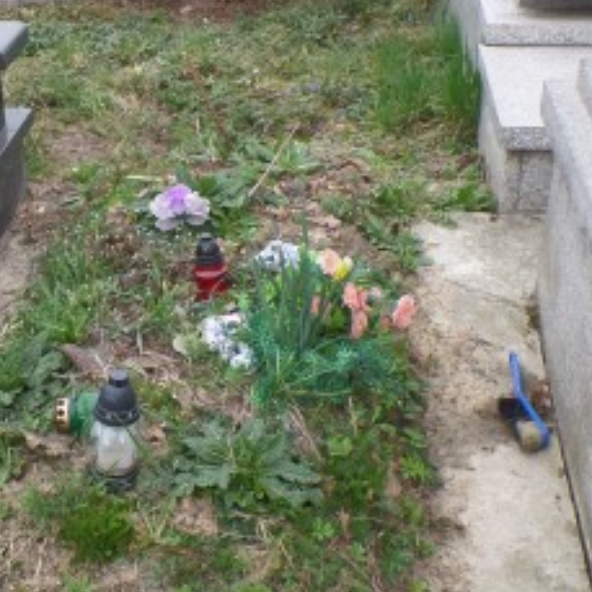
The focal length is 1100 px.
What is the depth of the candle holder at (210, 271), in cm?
306.4
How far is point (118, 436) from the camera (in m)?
2.238
